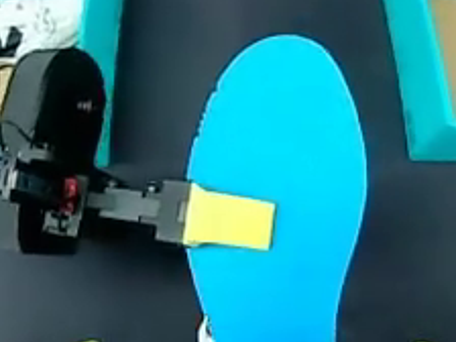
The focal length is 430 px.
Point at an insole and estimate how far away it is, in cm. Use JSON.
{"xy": [279, 247], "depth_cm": 19.7}
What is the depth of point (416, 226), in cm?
55.7
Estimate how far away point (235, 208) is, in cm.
18.9
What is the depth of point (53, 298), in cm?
53.6
